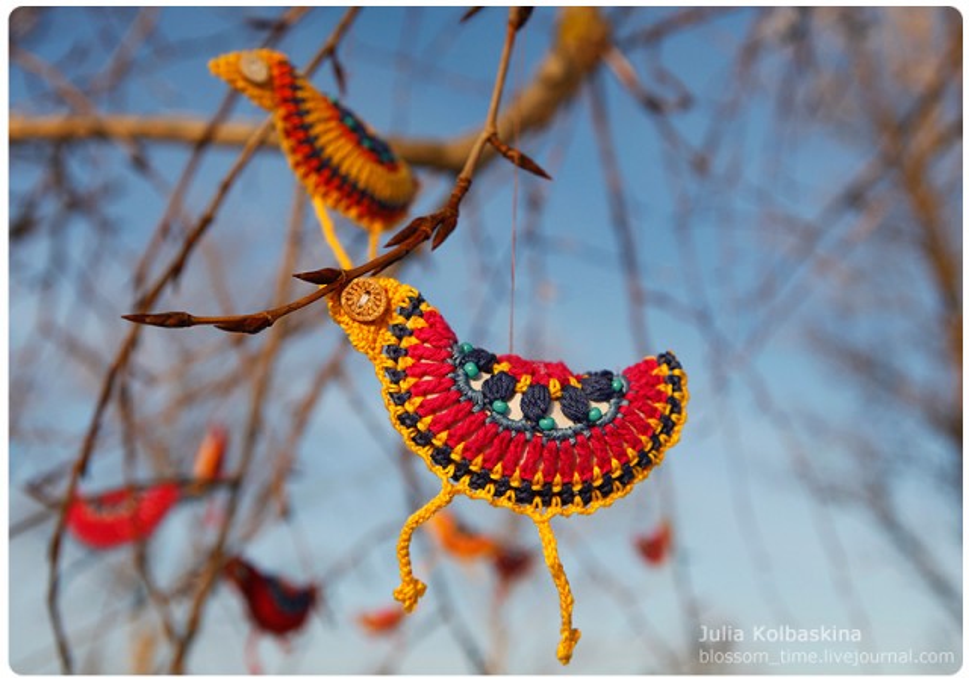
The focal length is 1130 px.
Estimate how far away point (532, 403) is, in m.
0.335
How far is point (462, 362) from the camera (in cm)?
33.5
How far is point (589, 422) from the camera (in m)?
0.339
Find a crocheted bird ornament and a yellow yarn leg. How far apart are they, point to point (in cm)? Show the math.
Crocheted bird ornament: at (507, 422), depth: about 33.3 cm
Yellow yarn leg: at (562, 592), depth: about 32.7 cm
Offset in the image plane: about 5.1 cm
Depth offset = 33.3 - 32.7 = 0.6 cm
Distance = sqrt(offset in the image plane^2 + depth offset^2) = sqrt(5.1^2 + 0.6^2) = 5.1 cm
